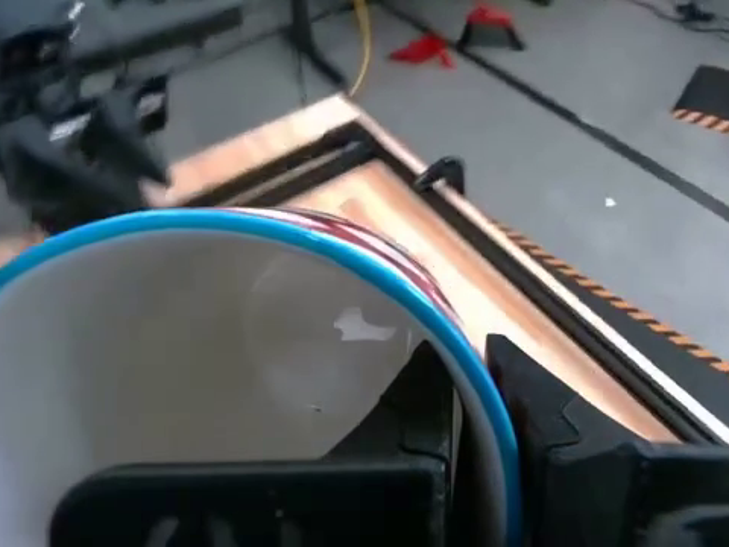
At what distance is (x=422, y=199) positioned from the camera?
2.171 ft

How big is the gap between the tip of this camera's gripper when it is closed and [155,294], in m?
0.076

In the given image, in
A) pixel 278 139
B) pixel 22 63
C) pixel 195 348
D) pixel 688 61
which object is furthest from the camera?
pixel 688 61

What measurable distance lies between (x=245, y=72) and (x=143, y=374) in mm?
2599

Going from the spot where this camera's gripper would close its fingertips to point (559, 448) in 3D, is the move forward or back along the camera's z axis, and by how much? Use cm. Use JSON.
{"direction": "back", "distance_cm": 4.6}

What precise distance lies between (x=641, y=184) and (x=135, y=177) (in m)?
1.844

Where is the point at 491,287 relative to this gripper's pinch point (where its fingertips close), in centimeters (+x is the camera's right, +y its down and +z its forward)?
(12.5, -0.2, 45.1)

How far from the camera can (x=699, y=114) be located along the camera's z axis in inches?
76.61

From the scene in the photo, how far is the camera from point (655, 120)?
1965 millimetres

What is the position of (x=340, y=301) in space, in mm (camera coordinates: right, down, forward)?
(-6, 8, 147)

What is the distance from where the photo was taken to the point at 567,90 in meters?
2.160

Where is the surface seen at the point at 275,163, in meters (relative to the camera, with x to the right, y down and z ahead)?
(-0.125, -0.158, 0.729)

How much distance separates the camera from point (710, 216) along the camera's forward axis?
63.76 inches

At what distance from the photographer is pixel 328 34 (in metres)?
2.651

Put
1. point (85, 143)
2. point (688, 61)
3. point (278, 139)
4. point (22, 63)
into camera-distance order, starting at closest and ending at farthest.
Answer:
point (22, 63) < point (85, 143) < point (278, 139) < point (688, 61)

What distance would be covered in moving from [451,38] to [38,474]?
2738mm

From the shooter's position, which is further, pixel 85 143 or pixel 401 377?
pixel 85 143

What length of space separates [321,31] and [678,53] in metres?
1.817

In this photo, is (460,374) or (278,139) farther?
(278,139)

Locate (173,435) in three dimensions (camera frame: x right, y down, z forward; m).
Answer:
(-0.050, 0.043, 0.135)

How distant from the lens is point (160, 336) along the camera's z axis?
0.133 metres

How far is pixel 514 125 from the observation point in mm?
2052

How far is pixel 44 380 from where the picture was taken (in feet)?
0.368

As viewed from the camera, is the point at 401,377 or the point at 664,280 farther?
the point at 664,280

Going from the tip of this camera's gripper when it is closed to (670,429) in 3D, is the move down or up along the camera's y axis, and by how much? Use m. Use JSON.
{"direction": "down", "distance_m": 0.127}

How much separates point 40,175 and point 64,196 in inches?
0.71

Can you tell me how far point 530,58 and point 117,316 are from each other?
2.618 m
